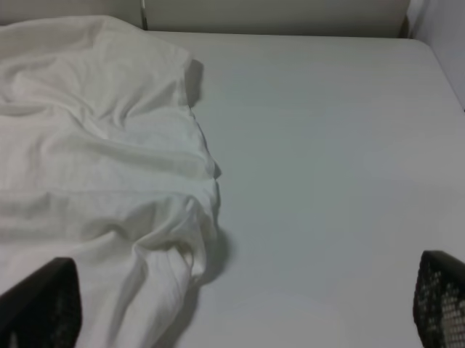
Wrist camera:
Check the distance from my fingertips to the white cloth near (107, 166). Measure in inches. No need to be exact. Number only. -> 15
